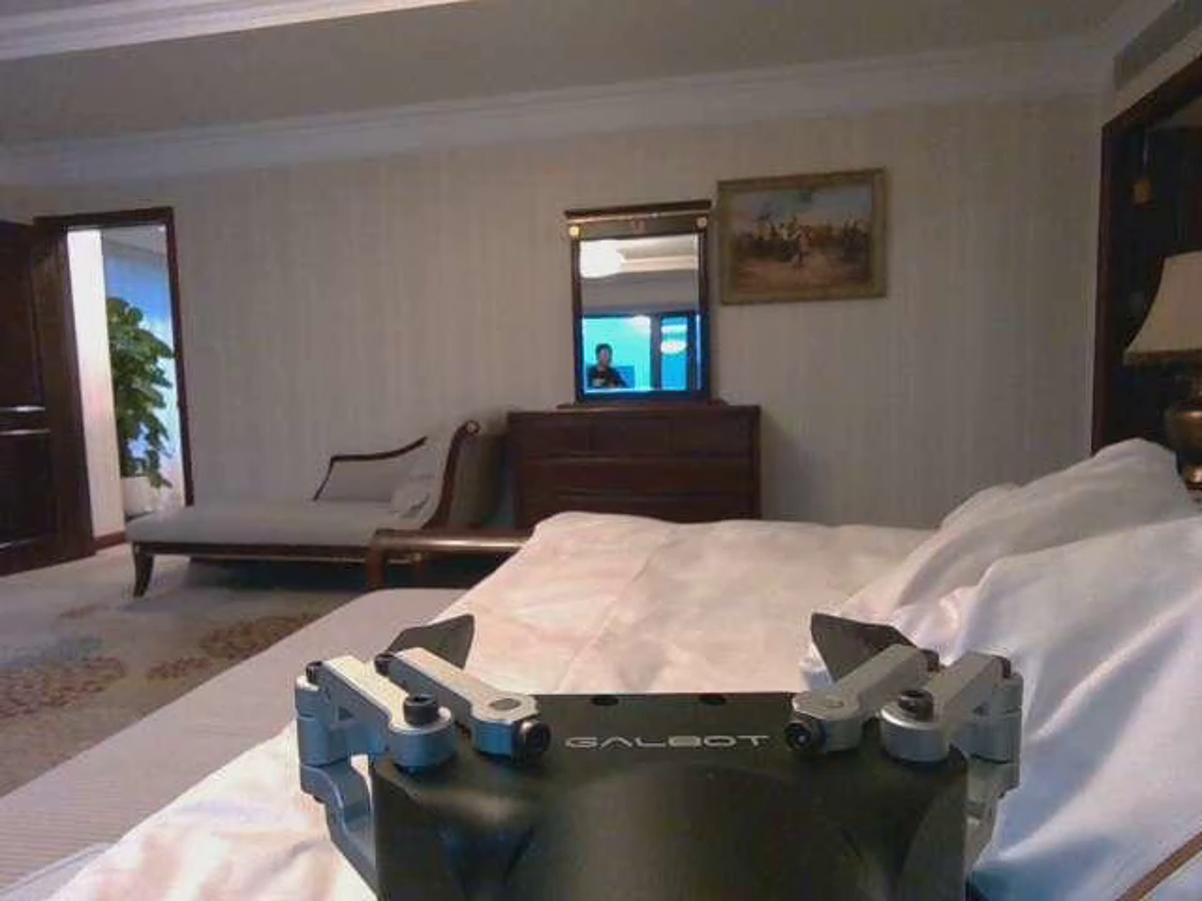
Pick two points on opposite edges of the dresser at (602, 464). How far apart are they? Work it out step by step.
Real size ≈ 108.9 cm
Opposite edges: (514, 467), (758, 459)
Apparent size = √((758 − 514)² + (467 − 459)²) = 244 px
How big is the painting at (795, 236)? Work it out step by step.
Real size ≈ 74.8 cm
Opposite edges: (722, 241), (884, 232)
Apparent size = √((884 − 722)² + (241 − 232)²) = 162 px
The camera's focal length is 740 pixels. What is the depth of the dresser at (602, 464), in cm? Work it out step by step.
Depth = focal length × real size ÷ apparent size = 740 × 108.9 ÷ 244 = 330.3 cm
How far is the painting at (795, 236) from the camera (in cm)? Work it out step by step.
Depth = focal length × real size ÷ apparent size = 740 × 74.8 ÷ 162 = 341.7 cm
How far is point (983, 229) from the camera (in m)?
3.382
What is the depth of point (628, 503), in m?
3.304
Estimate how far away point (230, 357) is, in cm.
405.8
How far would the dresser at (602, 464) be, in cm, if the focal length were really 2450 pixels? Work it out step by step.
Depth = focal length × real size ÷ apparent size = 2450 × 108.9 ÷ 244 = 1093.5 cm
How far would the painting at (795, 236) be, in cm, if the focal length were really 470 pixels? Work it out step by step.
Depth = focal length × real size ÷ apparent size = 470 × 74.8 ÷ 162 = 217.0 cm
